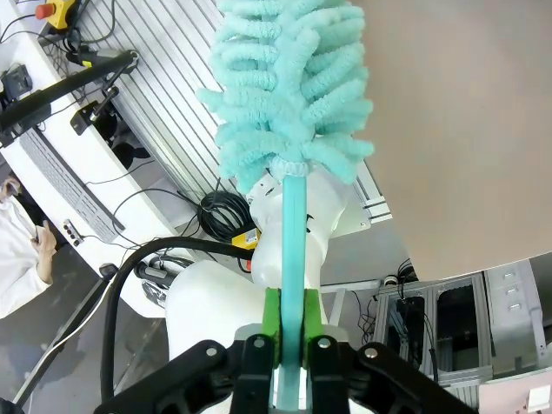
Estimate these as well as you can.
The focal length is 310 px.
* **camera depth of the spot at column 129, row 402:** 7.1 centimeters
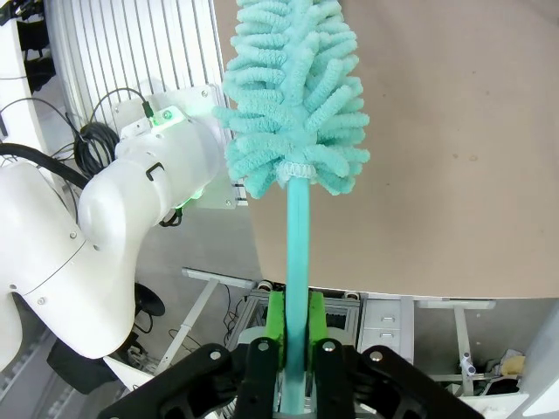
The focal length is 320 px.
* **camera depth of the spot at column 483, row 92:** 26.6 centimeters
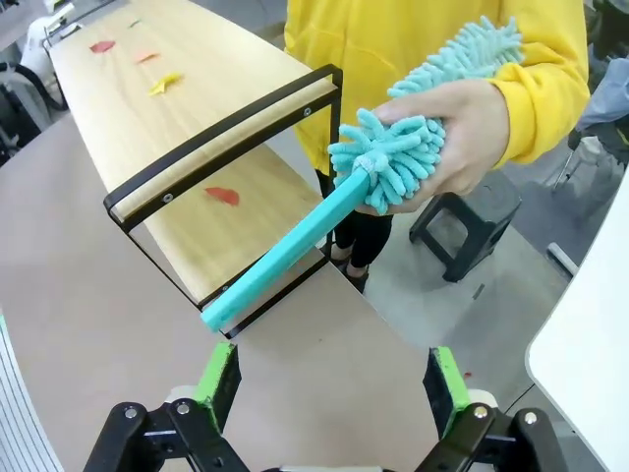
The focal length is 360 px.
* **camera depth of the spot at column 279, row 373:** 49.5 centimeters
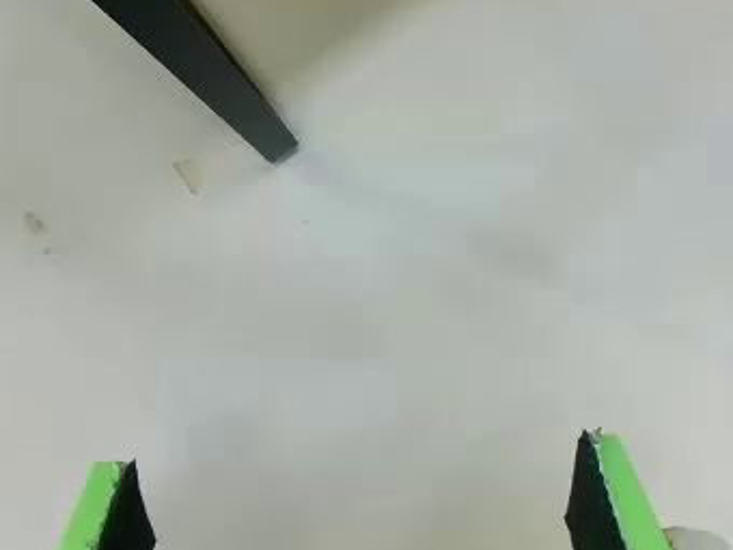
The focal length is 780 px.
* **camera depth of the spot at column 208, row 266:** 25.3 centimeters
